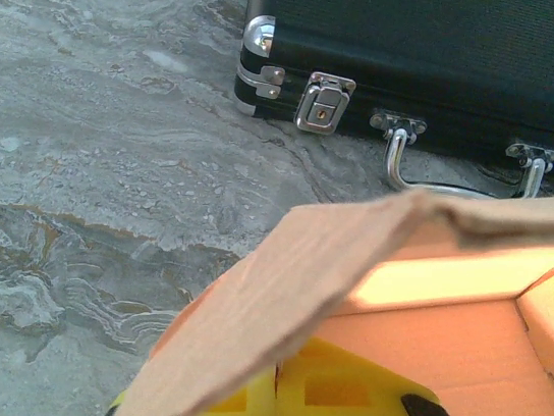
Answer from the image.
How far back from the lens is the surface at (332, 357), in mm?
I'd estimate 76 mm.
Would the surface at (18, 216) be farther from the viewpoint than the surface at (124, 143)?
No
Looking at this photo, what's the depth of the surface at (479, 401), in mm?
Estimated at 178 mm.
Does the surface at (104, 23) or the surface at (124, 324) sit farther from the camera?
The surface at (104, 23), by depth.
In three-dimensional space, how far apart are the surface at (124, 143) and the surface at (124, 324), in mm?
The distance is about 105 mm.
Does the surface at (74, 291) sit beyond the 100 mm mark from the camera?
Yes
How distant is the surface at (332, 357) from the surface at (479, 401), in mm?
The distance is about 141 mm.
Now find how far the surface at (74, 291) is from the surface at (18, 216). Give it in mm.
~49 mm
